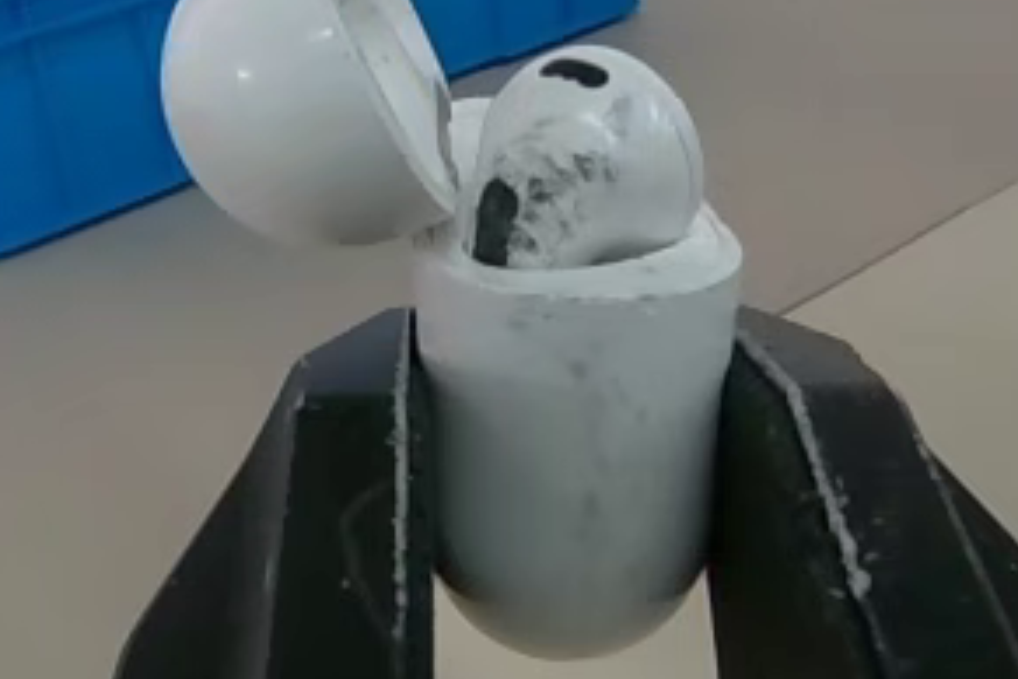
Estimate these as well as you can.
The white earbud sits 8.0 cm from the camera.
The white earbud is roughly 1.3 cm across.
